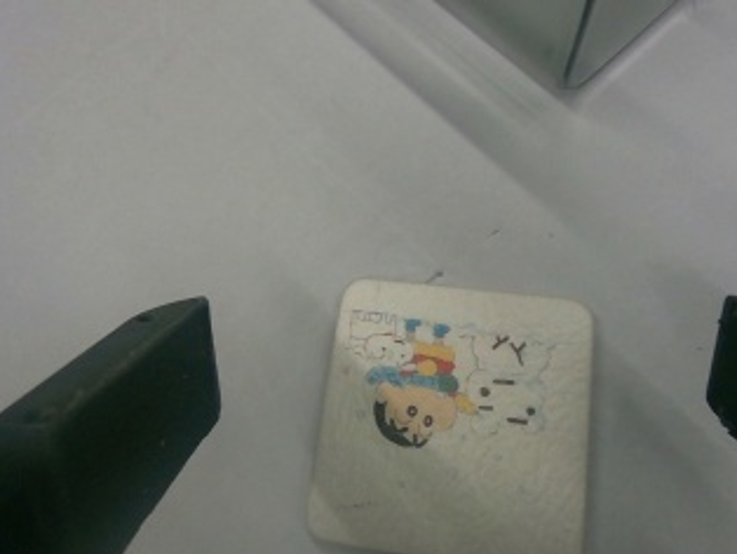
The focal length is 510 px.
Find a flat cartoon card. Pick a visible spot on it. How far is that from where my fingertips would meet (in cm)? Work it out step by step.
Where the fingertips would meet: pixel (457, 310), depth ≈ 11.2 cm
Flat cartoon card: pixel (454, 428), depth ≈ 11.3 cm
Forward = object depth − fingertip depth = 11.3 − 11.2 = 0.1 cm
Right of the fingertips ≈ -0.1 cm
Down from the fingertips ≈ 2.6 cm
Distance = √(forward² + right² + down²) = √(0.1² + (-0.1)² + 2.6²) = 2.6 cm
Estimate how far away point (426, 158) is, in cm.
13.6
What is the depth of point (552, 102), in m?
0.137
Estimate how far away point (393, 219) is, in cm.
13.3
